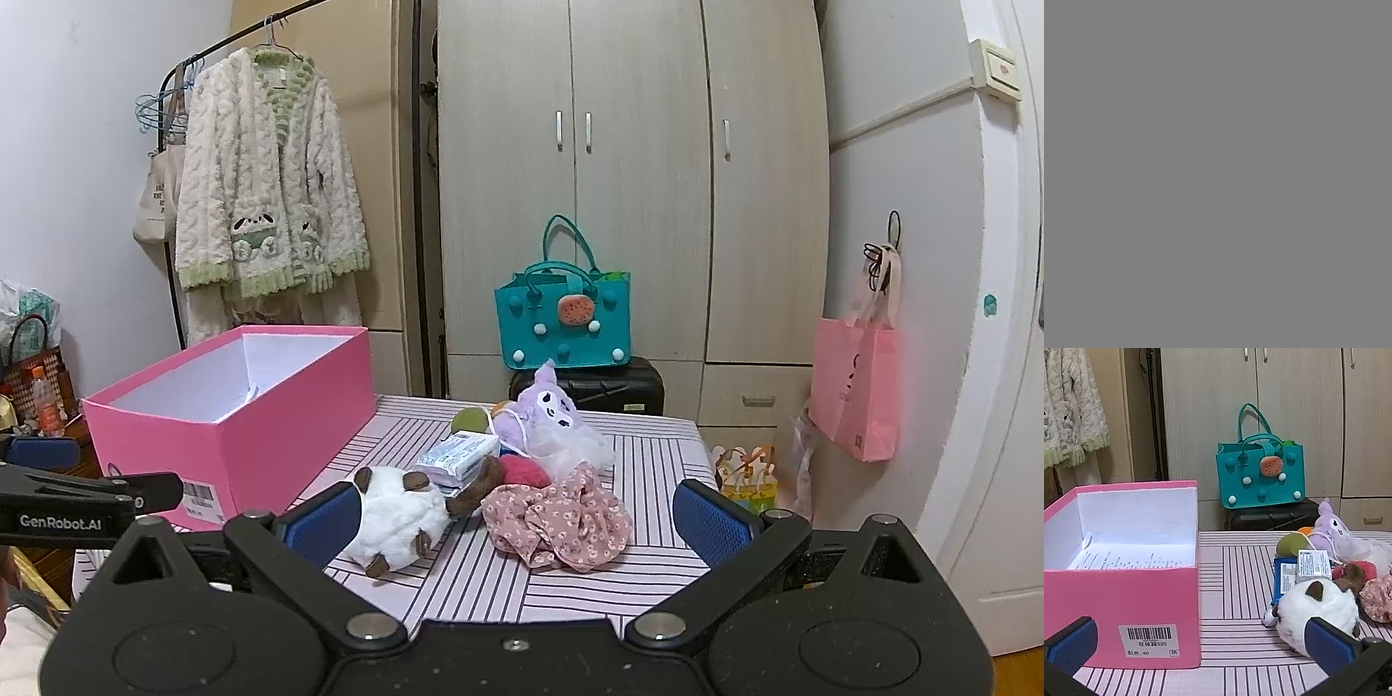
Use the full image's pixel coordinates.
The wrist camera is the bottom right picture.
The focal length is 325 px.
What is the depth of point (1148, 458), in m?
1.38
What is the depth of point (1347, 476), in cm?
117.0
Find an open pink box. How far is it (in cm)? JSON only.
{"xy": [1090, 598], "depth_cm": 24.5}
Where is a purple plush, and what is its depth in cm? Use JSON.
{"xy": [1333, 528], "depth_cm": 45.5}
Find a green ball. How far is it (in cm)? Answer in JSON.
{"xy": [1290, 546], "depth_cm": 44.3}
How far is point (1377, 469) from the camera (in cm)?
115.0
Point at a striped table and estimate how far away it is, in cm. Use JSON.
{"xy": [1229, 680], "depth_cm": 26.5}
